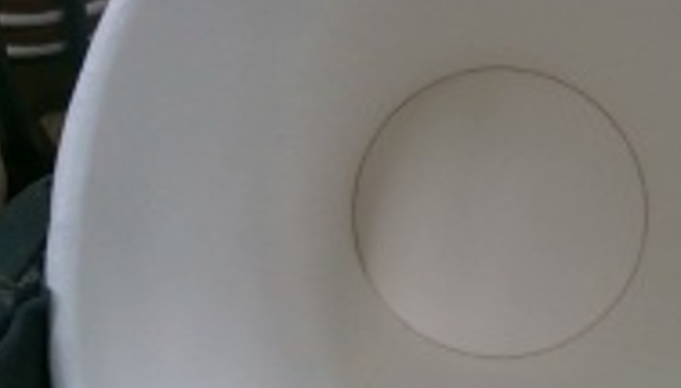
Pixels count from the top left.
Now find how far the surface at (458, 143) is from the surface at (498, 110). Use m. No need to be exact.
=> 0.01 m
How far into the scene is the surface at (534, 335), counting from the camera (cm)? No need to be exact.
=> 15 cm
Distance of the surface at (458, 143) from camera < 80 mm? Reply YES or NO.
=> NO
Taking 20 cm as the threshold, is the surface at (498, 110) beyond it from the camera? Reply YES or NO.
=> NO
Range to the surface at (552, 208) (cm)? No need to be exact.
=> 15 cm
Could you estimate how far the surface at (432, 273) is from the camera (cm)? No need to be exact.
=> 15 cm
